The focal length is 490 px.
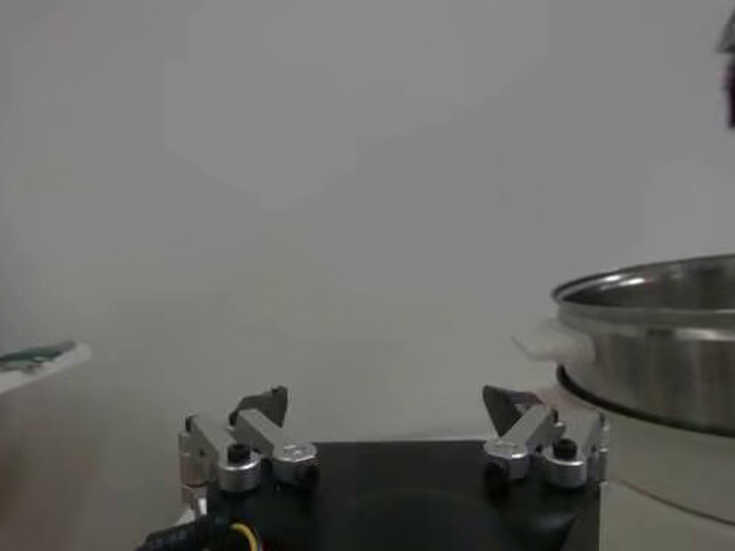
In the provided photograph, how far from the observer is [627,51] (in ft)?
2.14

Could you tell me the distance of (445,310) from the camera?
2.295ft

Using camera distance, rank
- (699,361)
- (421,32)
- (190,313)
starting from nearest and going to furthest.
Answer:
(699,361), (421,32), (190,313)

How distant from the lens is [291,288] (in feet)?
2.31

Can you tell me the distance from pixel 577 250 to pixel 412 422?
0.34m

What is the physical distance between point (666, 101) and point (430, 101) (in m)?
0.32

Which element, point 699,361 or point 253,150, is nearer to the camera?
point 699,361

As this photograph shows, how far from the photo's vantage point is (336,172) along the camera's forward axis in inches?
27.00

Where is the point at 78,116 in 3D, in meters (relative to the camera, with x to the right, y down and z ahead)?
(-0.416, -0.229, 0.698)

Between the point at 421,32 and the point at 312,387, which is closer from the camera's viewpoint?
the point at 421,32

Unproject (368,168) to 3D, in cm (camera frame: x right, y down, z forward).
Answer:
(0.2, -14.8, 68.3)

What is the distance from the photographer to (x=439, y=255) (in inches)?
27.22

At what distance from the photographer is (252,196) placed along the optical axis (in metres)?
0.69

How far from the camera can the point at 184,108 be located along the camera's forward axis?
27.09 inches

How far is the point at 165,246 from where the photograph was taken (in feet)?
2.32

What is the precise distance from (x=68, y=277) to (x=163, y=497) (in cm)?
36.5

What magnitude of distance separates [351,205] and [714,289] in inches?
17.02

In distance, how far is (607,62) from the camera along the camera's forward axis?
0.66 m

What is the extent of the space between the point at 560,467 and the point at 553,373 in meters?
0.60

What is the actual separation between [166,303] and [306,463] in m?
0.62

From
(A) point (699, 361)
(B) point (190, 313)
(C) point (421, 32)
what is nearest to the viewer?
(A) point (699, 361)

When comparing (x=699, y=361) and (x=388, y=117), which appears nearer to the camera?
(x=699, y=361)

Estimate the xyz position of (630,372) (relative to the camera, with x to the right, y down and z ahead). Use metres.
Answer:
(0.168, 0.061, 0.313)
